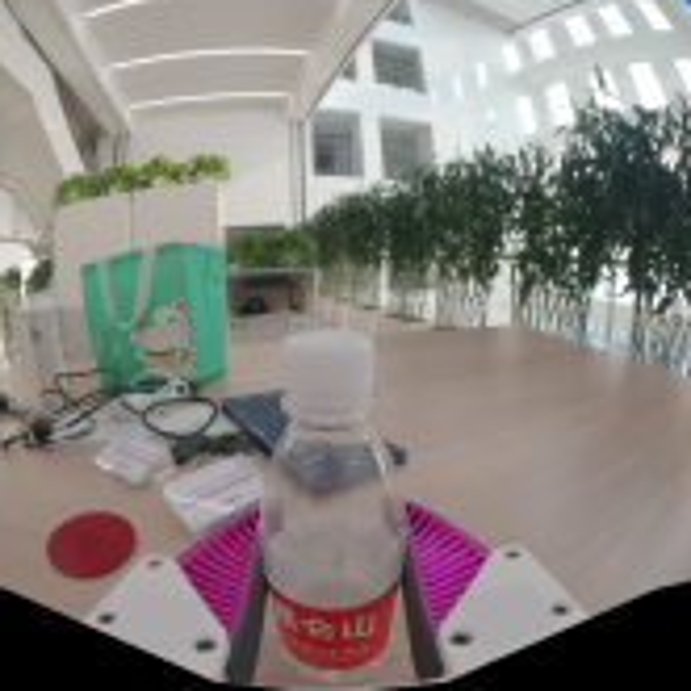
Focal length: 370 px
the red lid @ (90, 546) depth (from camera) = 0.2 m.
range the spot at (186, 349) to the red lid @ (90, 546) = 0.4 m.
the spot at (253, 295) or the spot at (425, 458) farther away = The spot at (253, 295).
